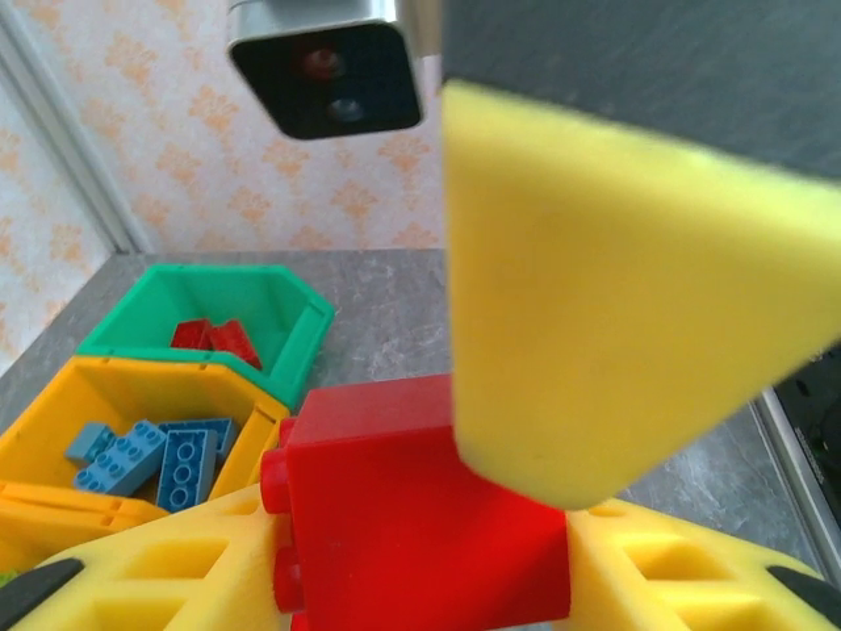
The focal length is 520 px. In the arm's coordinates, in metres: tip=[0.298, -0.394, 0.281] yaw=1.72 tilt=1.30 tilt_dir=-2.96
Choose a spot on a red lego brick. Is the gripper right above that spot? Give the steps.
Red lego brick: pixel (421, 513)
Spot straight below the gripper: (420, 508)
Gap right in the picture ~ 0.001 m
Gap up in the picture ~ -0.010 m
Picture right, in the arm's axes = (cos(yaw), sin(yaw)) = (cos(1.72), sin(1.72)) = (-0.149, 0.989)
Picture up, in the arm's axes = (-sin(yaw), cos(yaw)) = (-0.989, -0.149)
Move = gap right * picture right + gap up * picture up = 0.001 * (-0.149, 0.989) + (-0.010) * (-0.989, -0.149) = (0.010, 0.002) m
Target = tip + move = (0.298, -0.394) + (0.010, 0.002) = (0.308, -0.392) m
Distance to move = sqrt(0.010**2 + 0.002**2) = 0.010 m
Lined up (within 0.02 m)? 0.010 < 0.02, so yes
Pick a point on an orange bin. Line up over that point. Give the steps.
Orange bin: pixel (53, 395)
Spot straight below the gripper: (420, 508)
Gap right in the picture ~ -0.306 m
Gap up in the picture ~ 0.206 m
Picture right, in the arm's axes = (cos(yaw), sin(yaw)) = (cos(1.72), sin(1.72)) = (-0.149, 0.989)
Picture up, in the arm's axes = (-sin(yaw), cos(yaw)) = (-0.989, -0.149)
Move = gap right * picture right + gap up * picture up = -0.306 * (-0.149, 0.989) + 0.206 * (-0.989, -0.149) = (-0.158, -0.333) m
Target = tip + move = (0.298, -0.394) + (-0.158, -0.333) = (0.140, -0.727) m
Distance to move = sqrt((-0.158)**2 + (-0.333)**2) = 0.369 m
Already lined up (within 0.02 m)? 0.369 >= 0.02, so no
